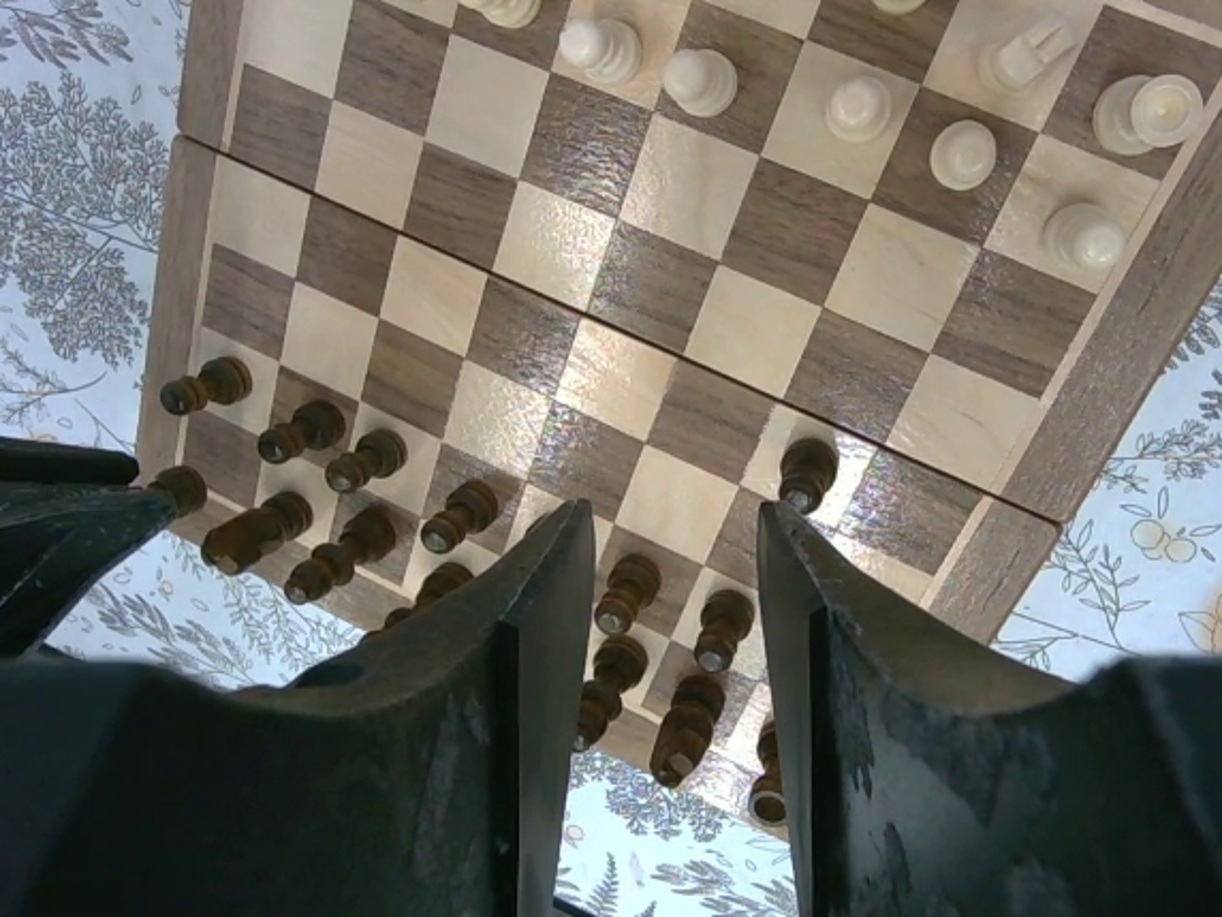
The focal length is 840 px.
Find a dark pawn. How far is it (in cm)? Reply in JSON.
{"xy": [223, 381], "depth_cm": 27.0}
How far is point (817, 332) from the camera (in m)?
0.227
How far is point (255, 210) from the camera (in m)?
0.258
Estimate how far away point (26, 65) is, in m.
0.293
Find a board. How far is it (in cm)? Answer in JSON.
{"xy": [507, 387], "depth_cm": 25.5}
